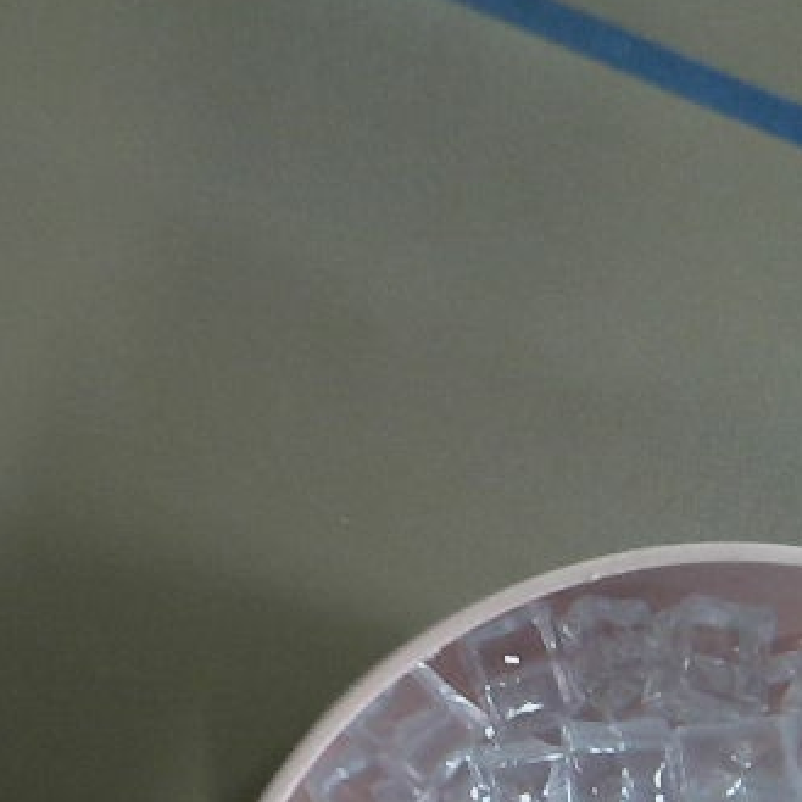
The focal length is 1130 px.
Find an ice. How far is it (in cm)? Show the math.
Location: (625, 783)
Endpoints: (568, 779), (675, 772)
Size in pixels = sqrt((675 - 568)^2 + (779 - 772)^2) = 107 px
Real size: about 2.3 cm
Distance = focal length * real size / size in pixels = 1130 * 2.3 / 107 = 24.3 cm
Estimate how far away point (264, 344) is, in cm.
29.6
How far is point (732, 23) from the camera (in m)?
0.30
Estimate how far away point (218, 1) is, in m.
0.29
